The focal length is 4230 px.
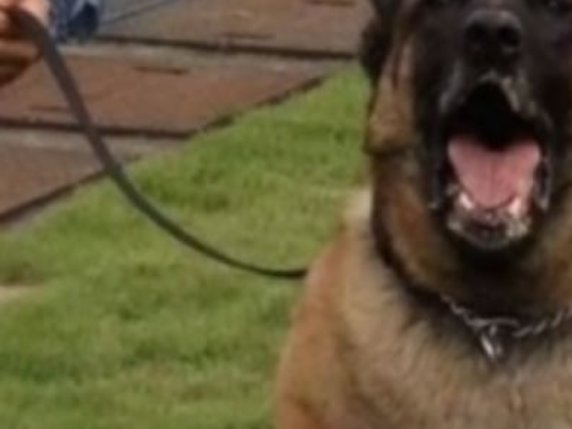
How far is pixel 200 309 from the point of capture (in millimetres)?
9065

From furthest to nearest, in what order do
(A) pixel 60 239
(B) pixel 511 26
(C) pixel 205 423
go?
1. (A) pixel 60 239
2. (C) pixel 205 423
3. (B) pixel 511 26

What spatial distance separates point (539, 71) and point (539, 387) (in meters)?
0.46

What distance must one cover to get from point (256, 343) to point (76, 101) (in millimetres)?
3449

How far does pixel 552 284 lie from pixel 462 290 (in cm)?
13

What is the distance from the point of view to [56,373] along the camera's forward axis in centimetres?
856

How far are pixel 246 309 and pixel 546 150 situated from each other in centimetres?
328

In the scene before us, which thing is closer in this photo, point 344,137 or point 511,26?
point 511,26

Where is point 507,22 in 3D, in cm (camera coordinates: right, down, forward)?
(30, -26, 565)

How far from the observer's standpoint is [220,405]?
8.29 metres

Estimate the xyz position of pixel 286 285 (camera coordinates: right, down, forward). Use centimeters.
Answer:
(0, 16, 922)

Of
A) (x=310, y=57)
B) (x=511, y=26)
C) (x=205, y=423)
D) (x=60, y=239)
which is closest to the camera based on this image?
(x=511, y=26)

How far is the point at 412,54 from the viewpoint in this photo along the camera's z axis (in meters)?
5.83

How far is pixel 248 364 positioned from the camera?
861 cm

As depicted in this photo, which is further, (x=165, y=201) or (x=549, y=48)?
(x=165, y=201)

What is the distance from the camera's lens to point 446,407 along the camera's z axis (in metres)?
5.86

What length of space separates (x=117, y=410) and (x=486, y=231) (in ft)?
8.42

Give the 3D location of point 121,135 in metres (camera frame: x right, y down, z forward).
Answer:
(-0.42, -0.20, 10.91)

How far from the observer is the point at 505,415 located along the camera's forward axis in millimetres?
5854

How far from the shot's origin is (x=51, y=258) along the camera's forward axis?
9486 millimetres

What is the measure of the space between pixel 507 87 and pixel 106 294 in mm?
3563

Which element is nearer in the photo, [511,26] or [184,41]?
[511,26]

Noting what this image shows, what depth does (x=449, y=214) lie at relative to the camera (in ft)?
19.0
